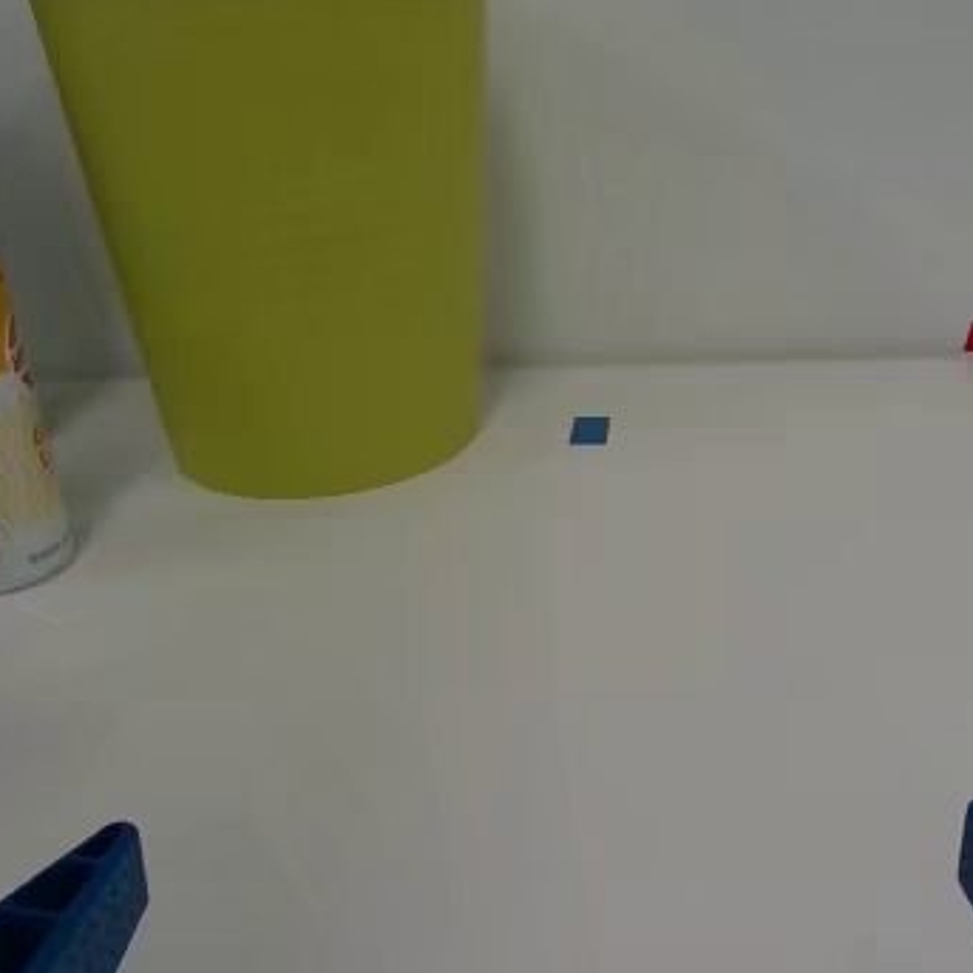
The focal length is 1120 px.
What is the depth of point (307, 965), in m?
0.273
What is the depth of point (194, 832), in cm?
31.6
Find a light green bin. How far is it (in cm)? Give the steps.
Position in the image: (290, 217)
Edge pixels: (103, 233), (483, 212)
Size in pixels = sqrt((483 - 103)**2 + (233 - 212)**2) = 381 px
True size ~ 16.7 cm
Depth = focal length * true size / size in pixels = 1120 * 16.7 / 381 = 49.1 cm
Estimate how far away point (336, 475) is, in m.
0.509
